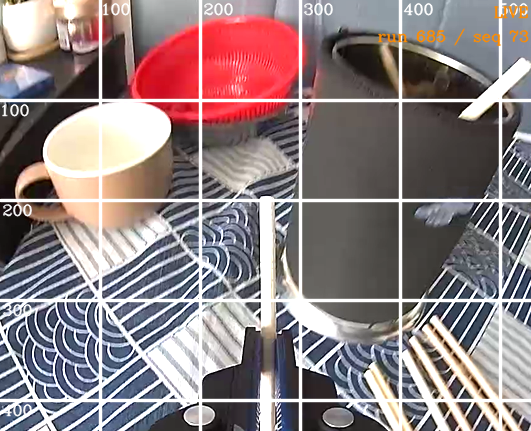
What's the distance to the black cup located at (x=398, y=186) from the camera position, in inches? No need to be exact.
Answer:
6 inches
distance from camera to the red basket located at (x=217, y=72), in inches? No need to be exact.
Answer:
17 inches
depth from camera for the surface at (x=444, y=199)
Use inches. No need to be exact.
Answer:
6 inches
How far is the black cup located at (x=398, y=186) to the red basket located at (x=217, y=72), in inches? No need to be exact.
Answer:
13 inches
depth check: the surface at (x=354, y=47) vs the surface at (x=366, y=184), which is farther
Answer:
the surface at (x=354, y=47)
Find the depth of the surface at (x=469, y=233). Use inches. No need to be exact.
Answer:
13 inches
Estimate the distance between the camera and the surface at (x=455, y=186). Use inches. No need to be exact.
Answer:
6 inches
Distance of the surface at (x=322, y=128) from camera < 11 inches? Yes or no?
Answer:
yes
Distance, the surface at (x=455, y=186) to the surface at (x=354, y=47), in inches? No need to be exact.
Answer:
4 inches
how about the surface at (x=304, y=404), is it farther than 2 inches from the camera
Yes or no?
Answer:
yes
